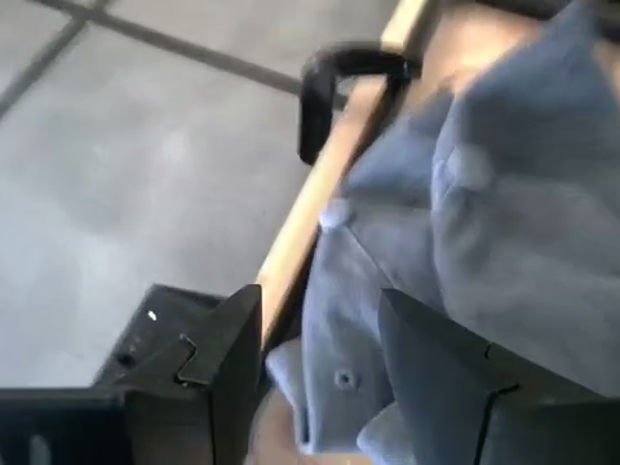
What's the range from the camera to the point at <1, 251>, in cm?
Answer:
Close to 120 centimeters.
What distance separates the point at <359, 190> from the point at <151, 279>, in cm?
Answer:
Around 111 centimeters, point to point.
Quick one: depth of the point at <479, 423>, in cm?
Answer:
Approximately 6 centimeters.
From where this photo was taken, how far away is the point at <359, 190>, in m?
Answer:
I'd estimate 0.19 meters.
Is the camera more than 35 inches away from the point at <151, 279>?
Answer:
Yes.
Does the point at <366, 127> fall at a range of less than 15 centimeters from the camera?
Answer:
No.
